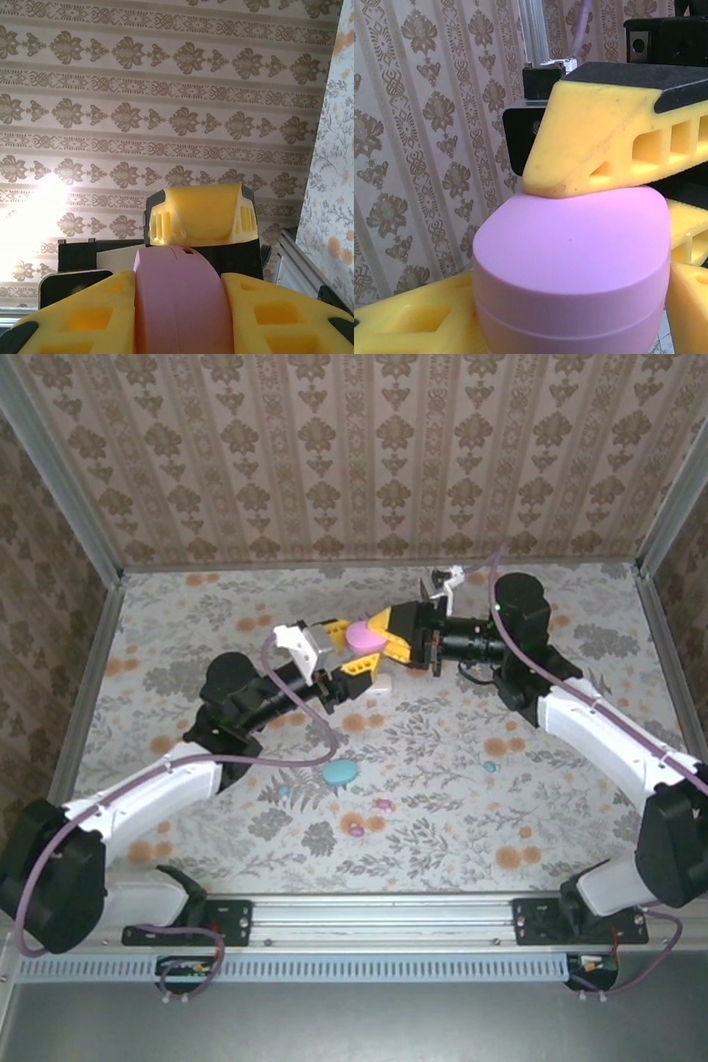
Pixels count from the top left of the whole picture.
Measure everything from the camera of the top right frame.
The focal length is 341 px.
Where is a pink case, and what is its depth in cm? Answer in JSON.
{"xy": [567, 250], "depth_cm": 6.4}
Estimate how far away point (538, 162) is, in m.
0.09
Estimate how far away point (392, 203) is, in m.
0.55
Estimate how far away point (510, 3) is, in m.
0.75
